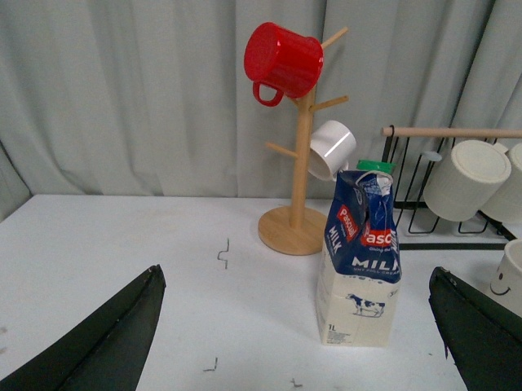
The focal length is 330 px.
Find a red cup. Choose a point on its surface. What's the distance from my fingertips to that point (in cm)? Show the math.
Where the fingertips would meet: pixel (289, 269), depth ≈ 10.2 cm
Red cup: pixel (283, 60), depth ≈ 35.2 cm
Forward = object depth - fingertip depth = 35.2 - 10.2 = 25.0 cm
Right of the fingertips ≈ 1.6 cm
Down from the fingertips ≈ -17.3 cm
Straight-line distance = sqrt(forward^2 + right^2 + down^2) = sqrt(25.0^2 + 1.6^2 + (-17.3)^2) = 30.4 cm
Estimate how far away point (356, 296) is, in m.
0.317
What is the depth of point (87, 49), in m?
0.463
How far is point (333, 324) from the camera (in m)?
0.343
